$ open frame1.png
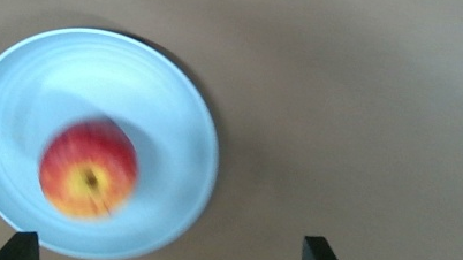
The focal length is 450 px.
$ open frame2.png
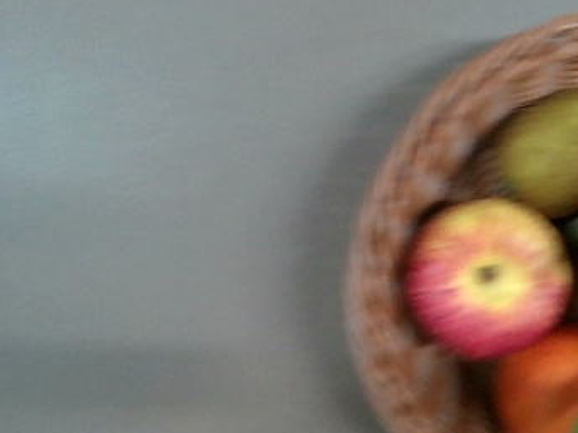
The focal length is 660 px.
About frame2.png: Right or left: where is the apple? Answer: right
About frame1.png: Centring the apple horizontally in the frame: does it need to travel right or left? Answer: right
